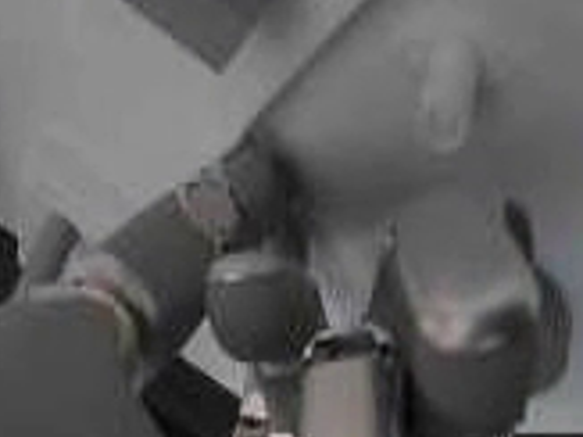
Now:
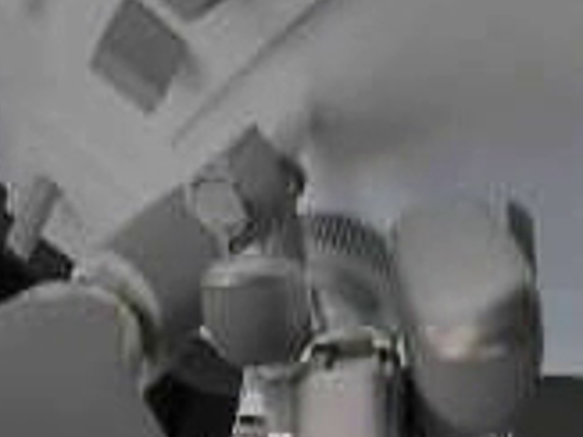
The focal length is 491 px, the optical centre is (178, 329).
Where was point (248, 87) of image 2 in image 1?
[364, 41]
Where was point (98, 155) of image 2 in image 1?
[128, 180]
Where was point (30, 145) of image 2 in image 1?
[40, 178]
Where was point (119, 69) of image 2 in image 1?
out of view
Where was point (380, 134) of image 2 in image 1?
[568, 103]
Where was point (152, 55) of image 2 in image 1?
out of view
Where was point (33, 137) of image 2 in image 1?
[43, 162]
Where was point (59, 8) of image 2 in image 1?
out of view
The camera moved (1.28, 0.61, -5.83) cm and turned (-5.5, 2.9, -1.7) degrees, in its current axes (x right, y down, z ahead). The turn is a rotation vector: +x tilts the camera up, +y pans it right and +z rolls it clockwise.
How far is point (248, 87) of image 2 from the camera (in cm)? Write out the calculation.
In image 1: (364, 41)
Lens distortion: too large to triangulate
Depth by eye: about 14.3 cm
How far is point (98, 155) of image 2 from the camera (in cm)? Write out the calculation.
In image 1: (128, 180)
Lens distortion: too large to triangulate
Depth by eye: about 22.2 cm
